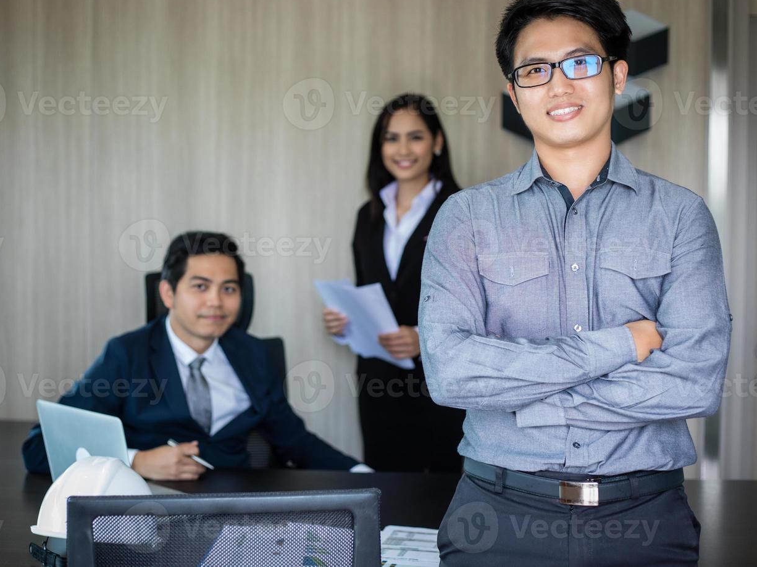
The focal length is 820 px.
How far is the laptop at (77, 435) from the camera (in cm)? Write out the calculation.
Edges: (43, 440), (123, 426)
Actual size: about 17.8 cm
Size in pixels = sqrt((123 - 43)^2 + (440 - 426)^2) = 81 px
Depth = focal length * actual size / size in pixels = 820 * 17.8 / 81 = 180.2 cm
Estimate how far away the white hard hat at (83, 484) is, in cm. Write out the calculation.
Edges: (30, 530), (139, 474)
Actual size: about 19.9 cm
Size in pixels = sqrt((139 - 30)^2 + (530 - 474)^2) = 123 px
Depth = focal length * actual size / size in pixels = 820 * 19.9 / 123 = 132.7 cm
